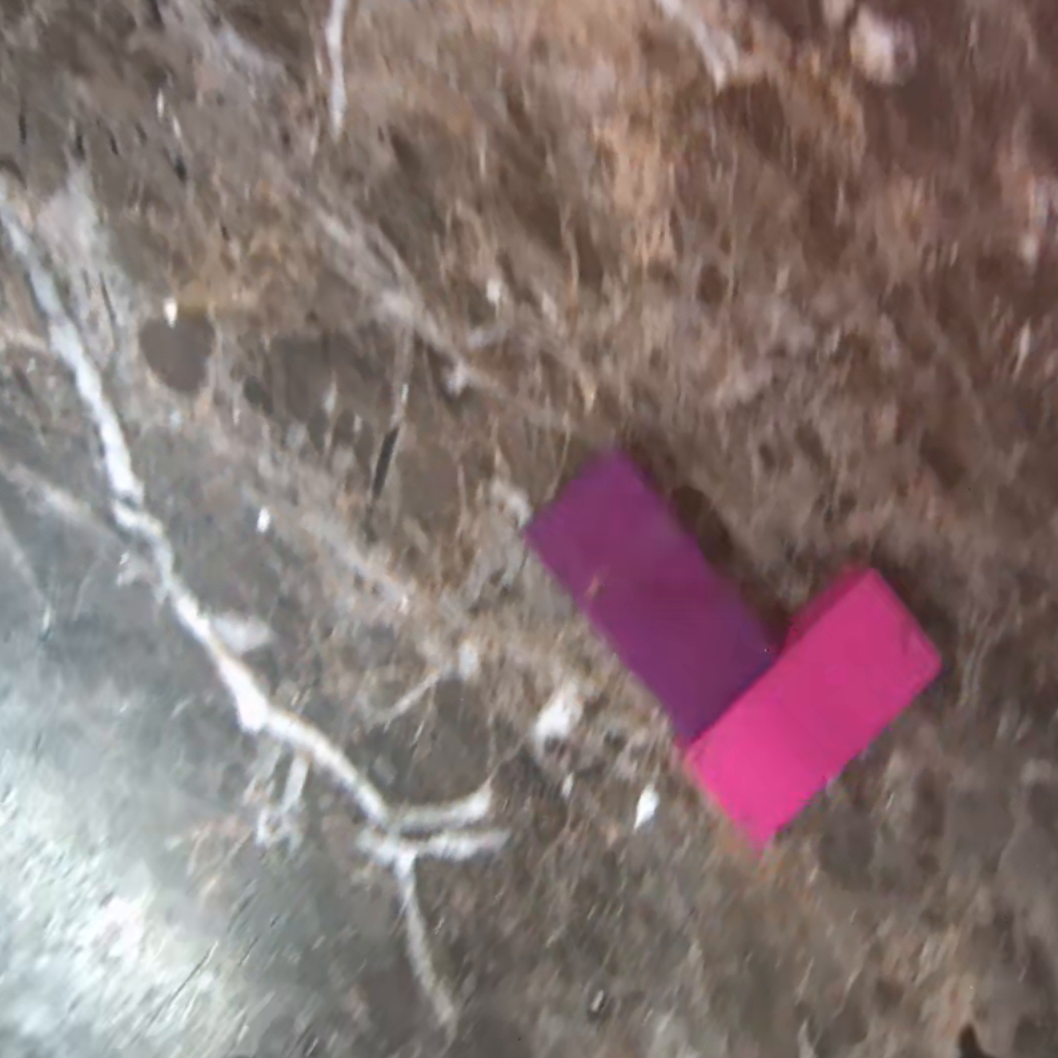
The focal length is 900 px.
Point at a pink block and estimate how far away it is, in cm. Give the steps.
Location: (856, 664)
Opposite edges: (714, 798), (904, 608)
Apparent span = √((904 - 714)² + (798 - 608)²) = 269 px
Actual span ≈ 6.1 cm
Distance = focal length × actual span / apparent span = 900 × 6.1 / 269 = 20.4 cm
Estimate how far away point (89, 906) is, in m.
0.21
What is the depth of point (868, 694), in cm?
21.1
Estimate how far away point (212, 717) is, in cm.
20.7
